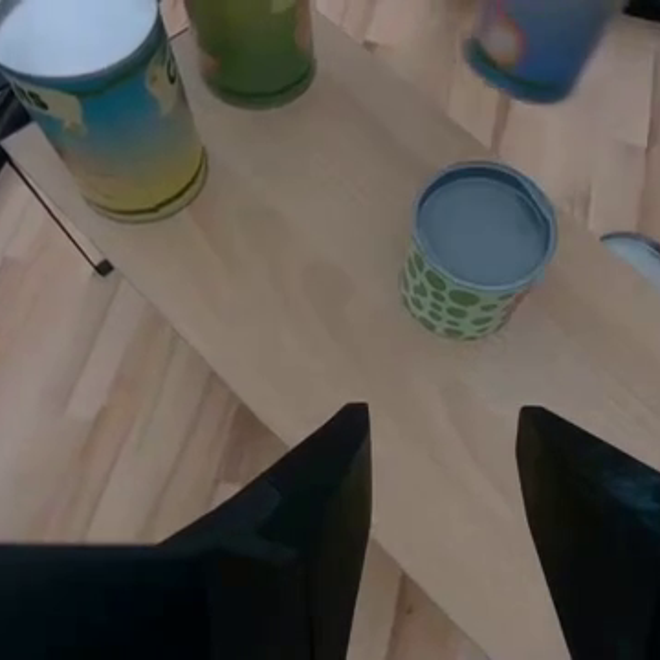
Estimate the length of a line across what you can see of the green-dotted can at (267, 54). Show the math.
Real size ~ 6.0 cm
Endpoints: (200, 54), (312, 54)
Apparent size = 312 - 200 = 112 px
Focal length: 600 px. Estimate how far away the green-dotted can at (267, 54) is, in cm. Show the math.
Distance from the camera = focal length * real size / apparent size = 600 * 6.0 / 112 = 32.1 cm
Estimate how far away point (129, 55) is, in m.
0.220
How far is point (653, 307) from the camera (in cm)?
31.2
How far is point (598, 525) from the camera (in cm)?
7.5
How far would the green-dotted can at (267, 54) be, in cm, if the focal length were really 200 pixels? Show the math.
Distance from the camera = focal length * real size / apparent size = 200 * 6.0 / 112 = 10.7 cm
